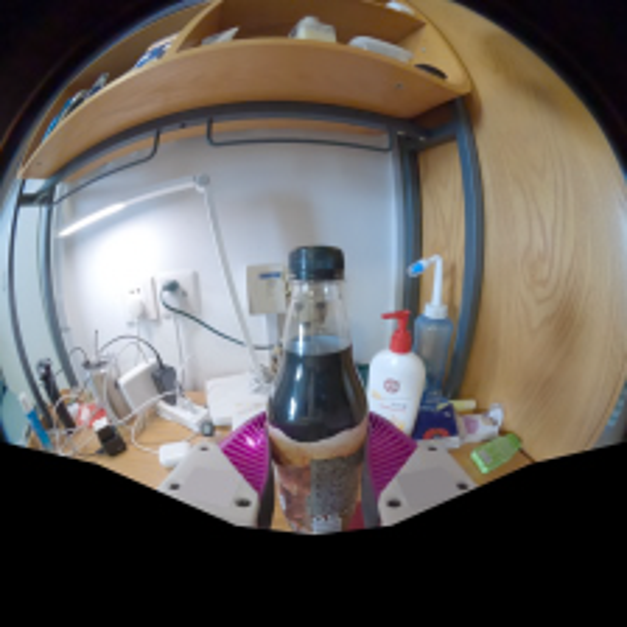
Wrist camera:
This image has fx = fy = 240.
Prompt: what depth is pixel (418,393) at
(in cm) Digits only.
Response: 29.0

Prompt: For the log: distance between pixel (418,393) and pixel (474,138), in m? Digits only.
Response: 0.413

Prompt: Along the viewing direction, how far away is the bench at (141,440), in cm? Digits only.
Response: 29.2

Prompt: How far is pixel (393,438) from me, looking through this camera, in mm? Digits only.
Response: 101

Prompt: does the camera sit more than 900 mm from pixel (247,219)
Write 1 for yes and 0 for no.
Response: 0

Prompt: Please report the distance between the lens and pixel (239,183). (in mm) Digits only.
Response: 395

